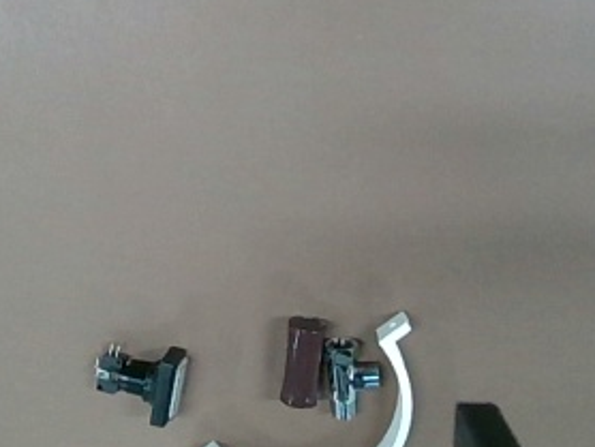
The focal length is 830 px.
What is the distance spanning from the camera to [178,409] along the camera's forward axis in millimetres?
645

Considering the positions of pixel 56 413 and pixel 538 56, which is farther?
pixel 56 413

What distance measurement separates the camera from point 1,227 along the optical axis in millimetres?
606

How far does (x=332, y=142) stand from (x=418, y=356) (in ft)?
0.580

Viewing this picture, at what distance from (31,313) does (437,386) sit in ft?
1.024

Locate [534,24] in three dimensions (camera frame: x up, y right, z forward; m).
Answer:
(0.144, 0.171, 0.594)

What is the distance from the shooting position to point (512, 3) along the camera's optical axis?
590mm

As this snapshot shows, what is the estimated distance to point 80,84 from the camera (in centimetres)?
58.5

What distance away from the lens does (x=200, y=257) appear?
2.032ft

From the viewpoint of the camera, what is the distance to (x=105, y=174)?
60.1cm

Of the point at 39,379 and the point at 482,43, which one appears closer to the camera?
the point at 482,43

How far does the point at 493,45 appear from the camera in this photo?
0.596 m

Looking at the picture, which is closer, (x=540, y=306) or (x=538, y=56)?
(x=538, y=56)

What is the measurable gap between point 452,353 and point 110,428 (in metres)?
0.267

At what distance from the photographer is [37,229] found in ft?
1.993

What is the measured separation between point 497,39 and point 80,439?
1.421 ft

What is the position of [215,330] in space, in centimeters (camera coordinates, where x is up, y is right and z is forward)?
(-7.9, -6.2, 63.3)

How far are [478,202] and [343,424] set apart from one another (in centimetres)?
19.9

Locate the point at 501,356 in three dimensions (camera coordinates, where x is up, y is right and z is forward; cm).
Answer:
(-9.9, 15.5, 65.1)

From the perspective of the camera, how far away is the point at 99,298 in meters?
0.622

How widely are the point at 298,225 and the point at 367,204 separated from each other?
0.053m
